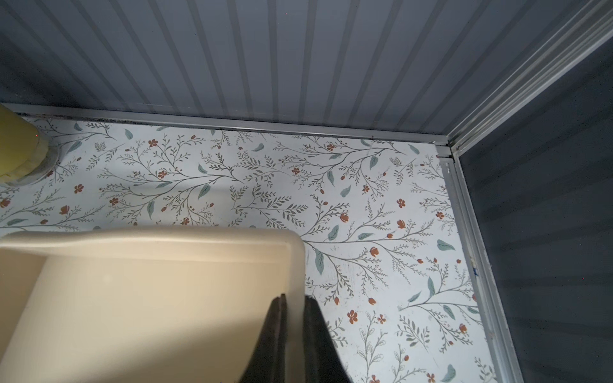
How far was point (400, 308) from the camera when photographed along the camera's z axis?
346 mm

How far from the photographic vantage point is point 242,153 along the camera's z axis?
44.0cm

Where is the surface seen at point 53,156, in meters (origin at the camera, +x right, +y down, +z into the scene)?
(-0.457, -0.055, 0.401)

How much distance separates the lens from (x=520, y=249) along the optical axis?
1.212ft

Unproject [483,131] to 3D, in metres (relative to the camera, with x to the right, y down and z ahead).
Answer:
(0.390, -0.112, 0.448)

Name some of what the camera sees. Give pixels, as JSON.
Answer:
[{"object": "beige organizer", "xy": [149, 298]}]

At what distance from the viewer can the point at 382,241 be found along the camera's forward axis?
0.386m

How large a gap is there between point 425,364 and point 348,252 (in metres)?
0.181

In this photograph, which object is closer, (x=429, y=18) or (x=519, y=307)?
(x=429, y=18)

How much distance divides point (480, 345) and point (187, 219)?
1.684ft

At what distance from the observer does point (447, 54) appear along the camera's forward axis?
1.134ft

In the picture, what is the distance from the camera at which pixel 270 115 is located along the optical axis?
0.477 meters

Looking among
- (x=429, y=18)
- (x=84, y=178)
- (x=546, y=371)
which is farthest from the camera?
(x=84, y=178)

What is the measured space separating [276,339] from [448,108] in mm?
531

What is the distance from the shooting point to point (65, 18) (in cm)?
32.2

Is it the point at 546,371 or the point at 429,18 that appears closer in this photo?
the point at 429,18

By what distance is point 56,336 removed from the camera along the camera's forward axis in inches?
4.96

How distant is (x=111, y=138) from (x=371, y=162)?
1.754ft
